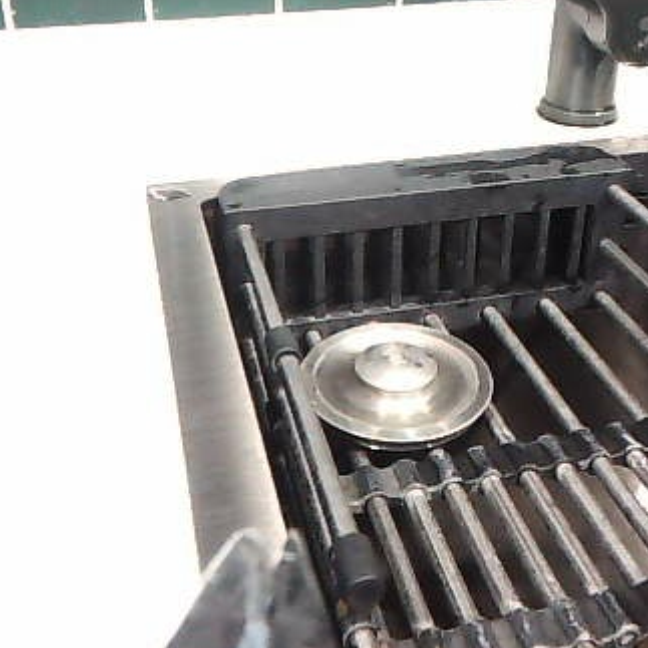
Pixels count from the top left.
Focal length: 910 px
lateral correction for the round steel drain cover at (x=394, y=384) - Right
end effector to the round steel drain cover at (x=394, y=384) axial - 244 mm
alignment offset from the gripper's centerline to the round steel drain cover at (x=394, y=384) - 23 mm to the right, 179 mm down
